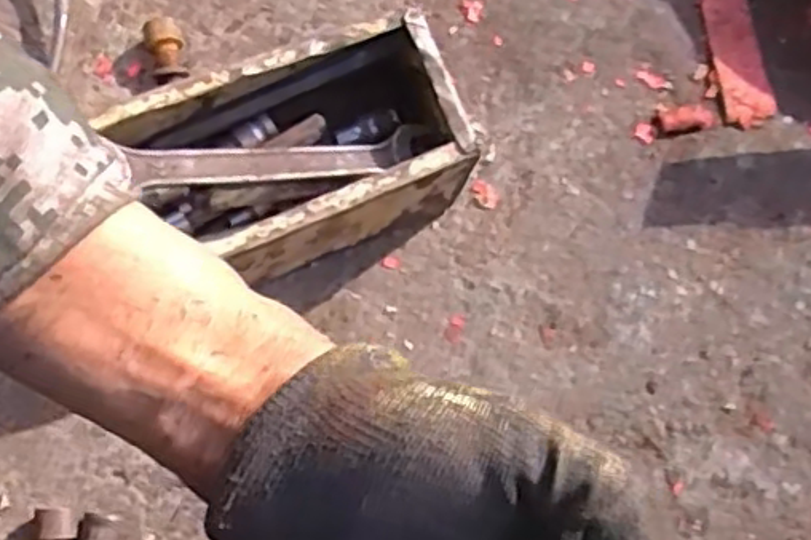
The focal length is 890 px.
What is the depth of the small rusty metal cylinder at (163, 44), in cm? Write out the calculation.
Edge pixels: (162, 16), (162, 72)
True size ≈ 3.6 cm
Size in pixels = 72 − 16 = 56 px
Distance = focal length × true size ÷ size in pixels = 890 × 3.6 ÷ 56 = 57.2 cm
